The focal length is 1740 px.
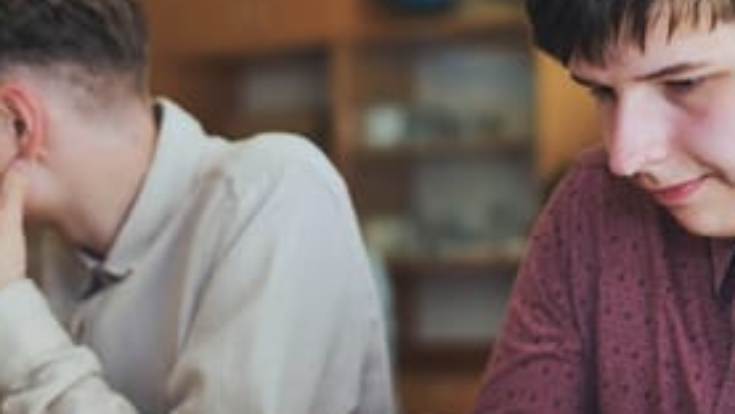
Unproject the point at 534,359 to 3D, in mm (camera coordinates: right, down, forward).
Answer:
(124, 114, 1294)

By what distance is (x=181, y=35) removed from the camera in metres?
5.98

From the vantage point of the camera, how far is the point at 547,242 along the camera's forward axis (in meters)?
1.34

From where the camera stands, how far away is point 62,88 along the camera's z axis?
167cm

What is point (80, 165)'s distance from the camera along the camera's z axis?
5.47 ft

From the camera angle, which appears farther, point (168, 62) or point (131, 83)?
point (168, 62)

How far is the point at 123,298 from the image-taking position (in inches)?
64.6

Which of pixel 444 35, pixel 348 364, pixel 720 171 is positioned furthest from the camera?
pixel 444 35

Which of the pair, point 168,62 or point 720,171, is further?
point 168,62

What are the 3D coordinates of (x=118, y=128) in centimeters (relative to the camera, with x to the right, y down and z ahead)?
(-24, -8, 169)

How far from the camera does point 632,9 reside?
106cm

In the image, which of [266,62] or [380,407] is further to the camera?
[266,62]

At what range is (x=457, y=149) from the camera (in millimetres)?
5359

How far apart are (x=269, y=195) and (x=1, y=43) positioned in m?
0.31

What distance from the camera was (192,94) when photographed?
608 centimetres

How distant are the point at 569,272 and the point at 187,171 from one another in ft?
1.70

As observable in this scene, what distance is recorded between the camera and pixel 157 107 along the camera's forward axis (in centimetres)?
175

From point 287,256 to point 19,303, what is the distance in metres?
0.23

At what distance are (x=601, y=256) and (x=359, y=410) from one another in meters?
0.39

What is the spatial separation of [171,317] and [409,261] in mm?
3773

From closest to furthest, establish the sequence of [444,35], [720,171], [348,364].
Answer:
[720,171], [348,364], [444,35]

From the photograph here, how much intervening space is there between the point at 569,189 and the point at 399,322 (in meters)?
4.25

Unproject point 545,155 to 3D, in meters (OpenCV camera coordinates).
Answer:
(0.51, -0.15, 5.01)
